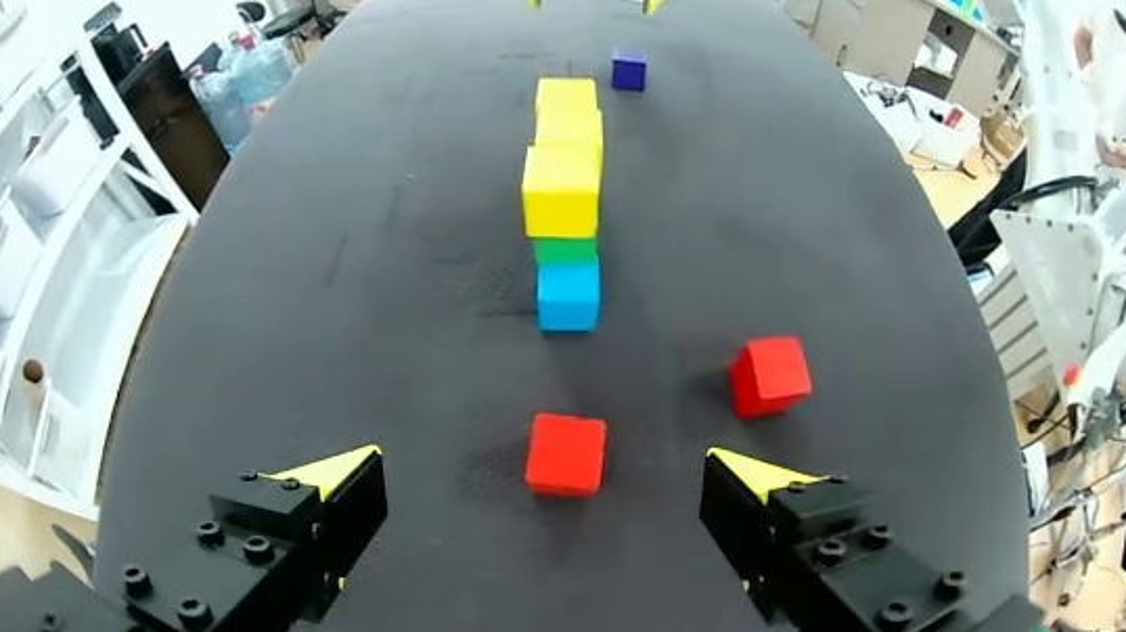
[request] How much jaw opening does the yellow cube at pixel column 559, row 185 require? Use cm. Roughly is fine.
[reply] 3 centimeters
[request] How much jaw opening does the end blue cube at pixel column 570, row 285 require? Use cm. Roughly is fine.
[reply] 3 centimeters
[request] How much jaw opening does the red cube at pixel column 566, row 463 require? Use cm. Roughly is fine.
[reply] 3 centimeters
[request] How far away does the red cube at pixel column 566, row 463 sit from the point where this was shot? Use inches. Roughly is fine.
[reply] 7 inches
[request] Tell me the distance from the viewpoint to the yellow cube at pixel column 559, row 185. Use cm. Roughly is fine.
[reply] 18 centimeters
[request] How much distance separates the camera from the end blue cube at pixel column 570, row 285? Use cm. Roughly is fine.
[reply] 22 centimeters
